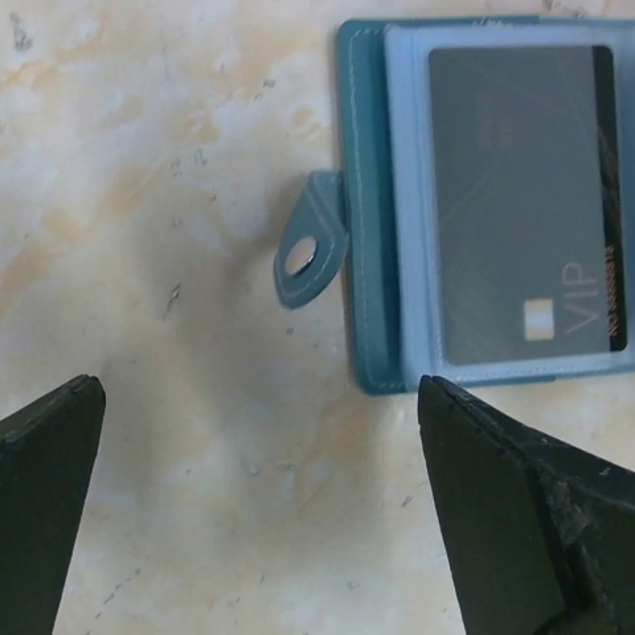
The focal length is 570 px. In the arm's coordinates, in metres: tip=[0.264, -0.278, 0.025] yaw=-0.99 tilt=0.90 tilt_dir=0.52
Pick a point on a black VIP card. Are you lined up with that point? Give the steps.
Black VIP card: at (523, 99)
Where the gripper would land if it went straight down: (254, 387)
Error right in the picture ≈ 0.071 m
Error up in the picture ≈ 0.079 m
Picture right, in the arm's axes = (cos(yaw), sin(yaw)) = (cos(-0.99), sin(-0.99)) = (0.549, -0.836)
Picture up, in the arm's axes = (-sin(yaw), cos(yaw)) = (0.836, 0.549)
Move = error right × picture right + error up × picture up = 0.071 × (0.549, -0.836) + 0.079 × (0.836, 0.549) = (0.105, -0.016) m
Target = tip + move = (0.264, -0.278) + (0.105, -0.016) = (0.369, -0.294) m
Length of the move = √(0.105² + (-0.016)²) = 0.106 m
Lined up (within 0.02 m)? 0.106 ≥ 0.02, so no
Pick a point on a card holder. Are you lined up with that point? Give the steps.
Card holder: at (507, 208)
Where the gripper would land if it went straight down: (254, 387)
Error right in the picture ≈ 0.067 m
Error up in the picture ≈ 0.049 m
Picture right, in the arm's axes = (cos(yaw), sin(yaw)) = (cos(-0.99), sin(-0.99)) = (0.549, -0.836)
Picture up, in the arm's axes = (-sin(yaw), cos(yaw)) = (0.836, 0.549)
Move = error right × picture right + error up × picture up = 0.067 × (0.549, -0.836) + 0.049 × (0.836, 0.549) = (0.078, -0.029) m
Target = tip + move = (0.264, -0.278) + (0.078, -0.029) = (0.342, -0.307) m
Length of the move = √(0.078² + (-0.029)²) = 0.083 m
Lined up (within 0.02 m)? 0.083 ≥ 0.02, so no
